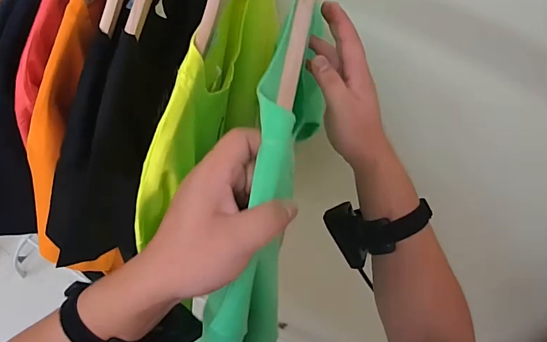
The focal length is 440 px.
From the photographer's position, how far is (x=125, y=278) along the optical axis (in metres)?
0.26

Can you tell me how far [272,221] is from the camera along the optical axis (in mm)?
253

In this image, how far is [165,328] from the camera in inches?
12.28

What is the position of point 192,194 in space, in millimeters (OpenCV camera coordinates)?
(-49, 15, 265)

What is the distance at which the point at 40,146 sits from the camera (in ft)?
1.27

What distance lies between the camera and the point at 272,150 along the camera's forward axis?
0.902 feet

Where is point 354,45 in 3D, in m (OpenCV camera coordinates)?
(0.078, -0.113, 0.390)

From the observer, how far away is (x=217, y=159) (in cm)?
27.0

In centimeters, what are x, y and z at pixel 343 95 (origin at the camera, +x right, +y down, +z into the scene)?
(6.3, -6.5, 38.1)

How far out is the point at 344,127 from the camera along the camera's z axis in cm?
39.2

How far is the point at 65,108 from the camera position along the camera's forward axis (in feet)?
1.24

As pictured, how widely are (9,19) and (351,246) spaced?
1.427 feet

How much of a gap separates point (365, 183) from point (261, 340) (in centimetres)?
18.7

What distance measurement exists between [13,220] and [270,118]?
0.40 meters

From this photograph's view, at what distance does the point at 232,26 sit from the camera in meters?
0.48
